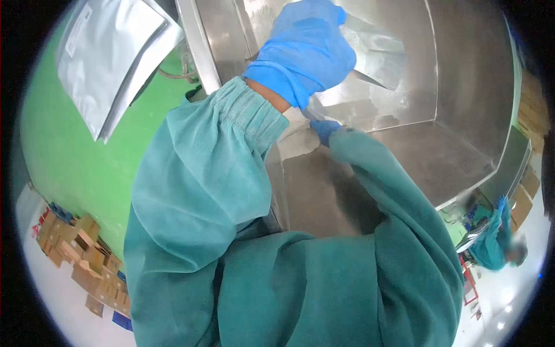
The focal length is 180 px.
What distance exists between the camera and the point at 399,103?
21.37 inches

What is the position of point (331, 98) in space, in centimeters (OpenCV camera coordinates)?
(15.9, -26.2, 54.5)

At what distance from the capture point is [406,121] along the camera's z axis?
0.590 m

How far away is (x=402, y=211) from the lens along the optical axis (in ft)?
0.725

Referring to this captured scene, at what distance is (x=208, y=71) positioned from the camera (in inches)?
5.13

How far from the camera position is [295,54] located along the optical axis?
0.096 metres

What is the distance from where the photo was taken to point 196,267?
0.523 ft

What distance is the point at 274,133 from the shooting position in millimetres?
121

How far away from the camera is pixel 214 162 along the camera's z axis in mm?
109

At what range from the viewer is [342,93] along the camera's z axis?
0.539 m

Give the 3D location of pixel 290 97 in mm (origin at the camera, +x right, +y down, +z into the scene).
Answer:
(4, -51, 107)

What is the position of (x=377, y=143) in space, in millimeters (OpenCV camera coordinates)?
(190, -66, 323)
